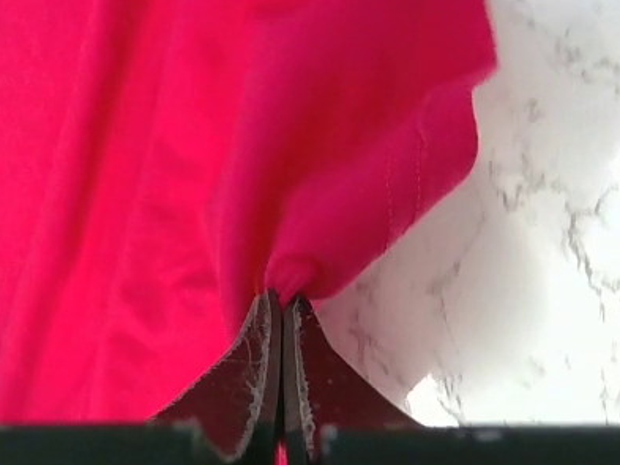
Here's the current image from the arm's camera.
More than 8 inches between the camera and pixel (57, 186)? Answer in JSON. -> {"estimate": true}
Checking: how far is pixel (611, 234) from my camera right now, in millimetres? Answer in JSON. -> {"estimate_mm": 200}
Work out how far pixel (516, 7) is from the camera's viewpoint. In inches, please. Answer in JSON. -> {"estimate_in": 7.7}
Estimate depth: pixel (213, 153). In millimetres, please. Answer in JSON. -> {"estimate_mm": 247}
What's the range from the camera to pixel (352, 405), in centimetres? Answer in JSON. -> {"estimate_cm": 8.3}
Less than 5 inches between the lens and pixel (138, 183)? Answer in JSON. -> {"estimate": false}
